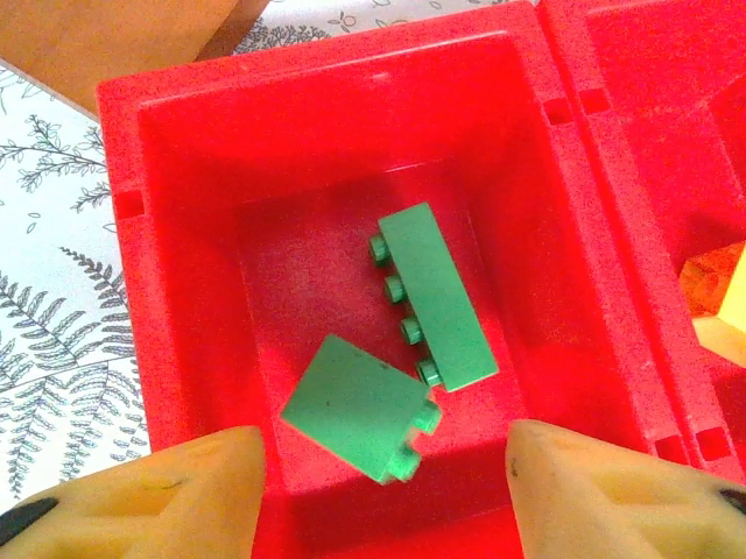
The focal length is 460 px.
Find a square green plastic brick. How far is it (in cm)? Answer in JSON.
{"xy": [356, 408], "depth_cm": 14.6}
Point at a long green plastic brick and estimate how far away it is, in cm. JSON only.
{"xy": [437, 297], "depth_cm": 15.4}
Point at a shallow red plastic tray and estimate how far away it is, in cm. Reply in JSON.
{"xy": [176, 105], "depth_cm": 11.7}
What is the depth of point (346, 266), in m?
0.186
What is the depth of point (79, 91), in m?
0.182
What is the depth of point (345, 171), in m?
0.182
